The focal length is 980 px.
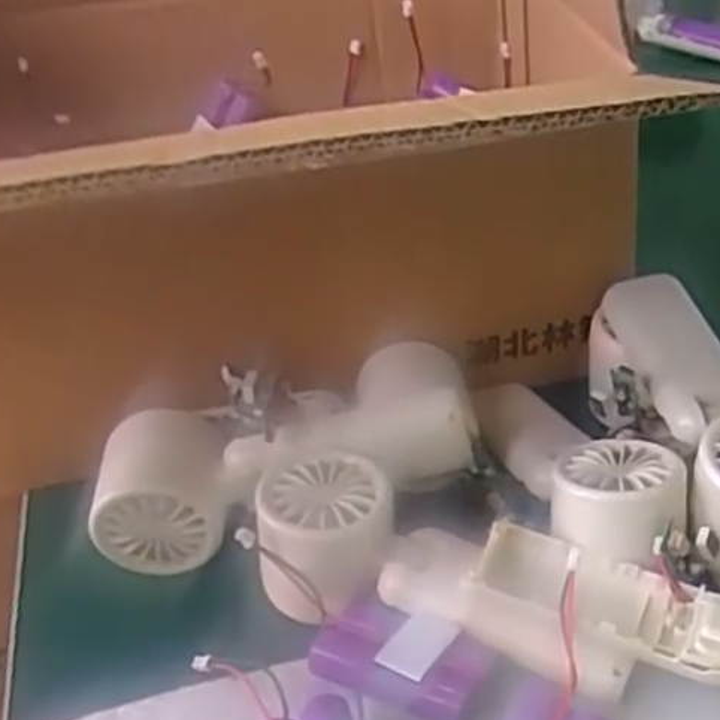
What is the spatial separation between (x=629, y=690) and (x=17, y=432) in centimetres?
30.9

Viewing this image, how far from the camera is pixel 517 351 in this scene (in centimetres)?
50.3

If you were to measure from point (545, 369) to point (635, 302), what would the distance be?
0.07 meters

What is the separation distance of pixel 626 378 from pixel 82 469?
0.888 feet

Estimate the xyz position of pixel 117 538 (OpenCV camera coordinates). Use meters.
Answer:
(-0.102, 0.078, 0.433)

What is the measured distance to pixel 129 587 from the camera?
0.52 metres

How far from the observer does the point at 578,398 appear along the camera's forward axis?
52.0cm

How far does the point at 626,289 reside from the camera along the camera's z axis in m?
0.47

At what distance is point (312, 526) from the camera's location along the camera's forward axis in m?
0.39

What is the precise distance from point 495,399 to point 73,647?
25.1cm

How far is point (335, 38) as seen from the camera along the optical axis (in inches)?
24.79

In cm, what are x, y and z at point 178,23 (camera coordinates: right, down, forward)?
(-10.0, -19.0, 61.6)

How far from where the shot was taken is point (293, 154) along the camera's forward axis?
0.33 metres

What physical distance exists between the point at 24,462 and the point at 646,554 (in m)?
0.30

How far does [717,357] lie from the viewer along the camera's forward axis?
16.51 inches

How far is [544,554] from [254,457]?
13.5 cm

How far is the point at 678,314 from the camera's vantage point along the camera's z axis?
0.45 metres

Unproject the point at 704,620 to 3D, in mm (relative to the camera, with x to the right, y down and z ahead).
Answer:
(125, 95, 334)
